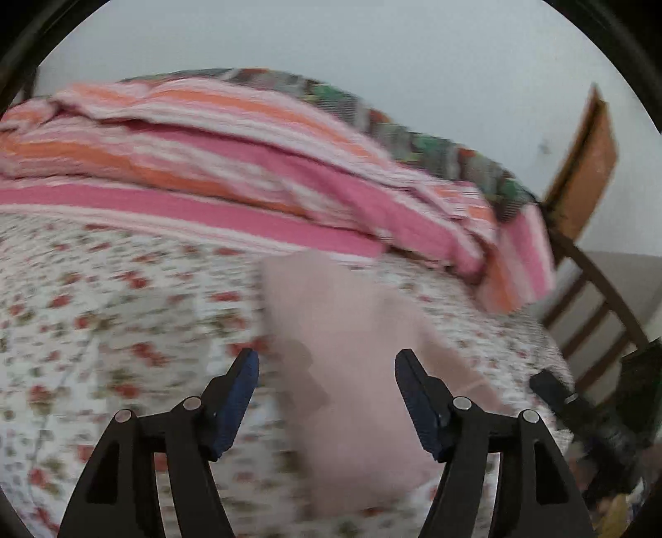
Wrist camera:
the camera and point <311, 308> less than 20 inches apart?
Yes.
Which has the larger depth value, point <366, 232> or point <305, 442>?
Point <366, 232>.
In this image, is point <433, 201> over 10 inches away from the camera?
Yes.
